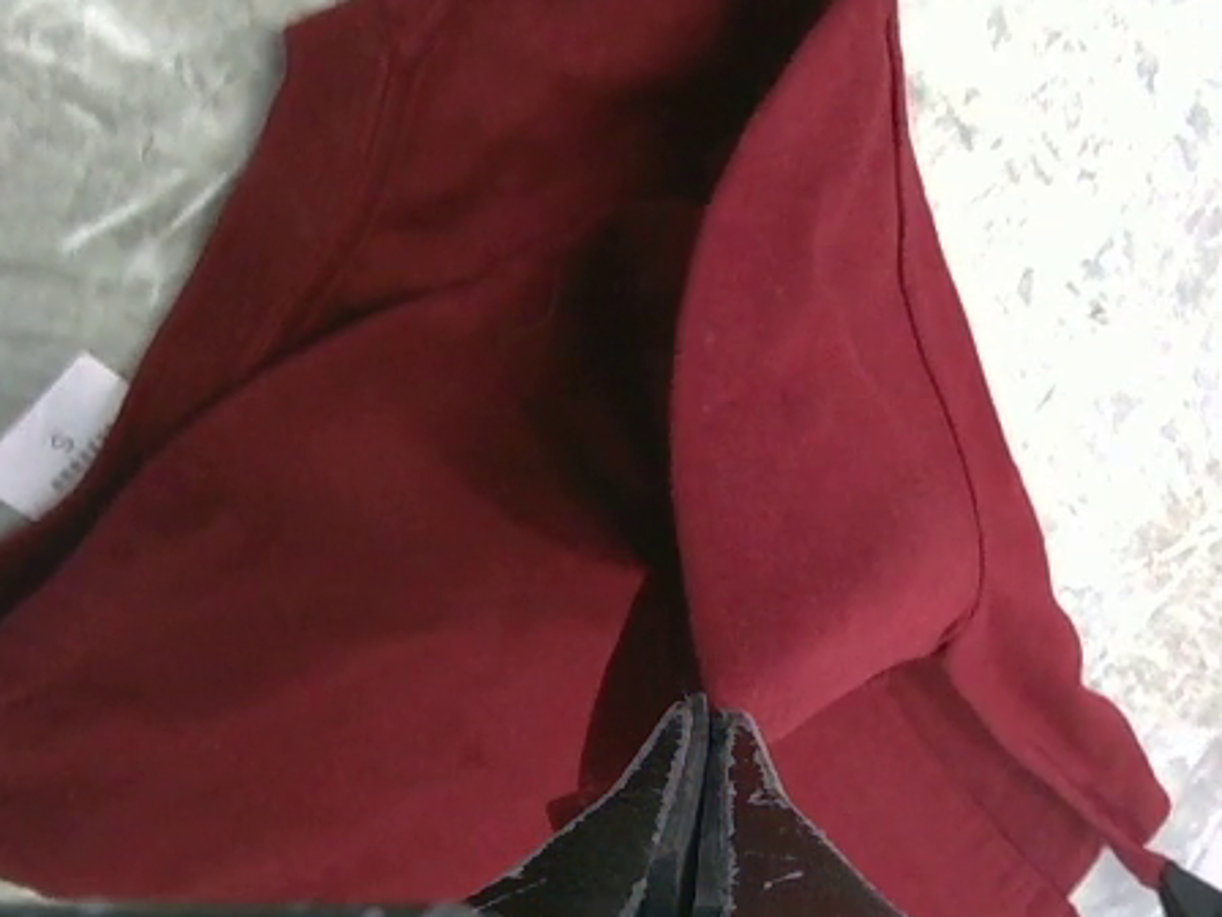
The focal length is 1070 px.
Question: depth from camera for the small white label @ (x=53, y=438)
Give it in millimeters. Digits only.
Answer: 191

